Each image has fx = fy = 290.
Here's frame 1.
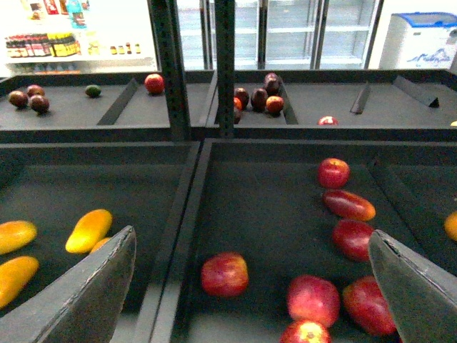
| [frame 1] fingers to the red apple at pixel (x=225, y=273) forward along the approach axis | 26.3 centimeters |
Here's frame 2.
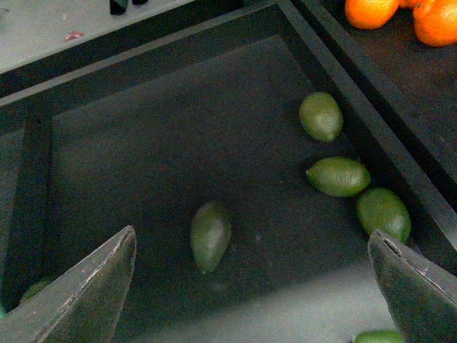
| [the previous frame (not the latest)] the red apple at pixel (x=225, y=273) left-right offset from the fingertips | Left by 1.5 centimeters |
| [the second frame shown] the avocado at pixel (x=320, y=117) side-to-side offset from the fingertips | Right by 13.1 centimeters |
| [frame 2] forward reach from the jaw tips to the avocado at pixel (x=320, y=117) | 34.3 centimeters |
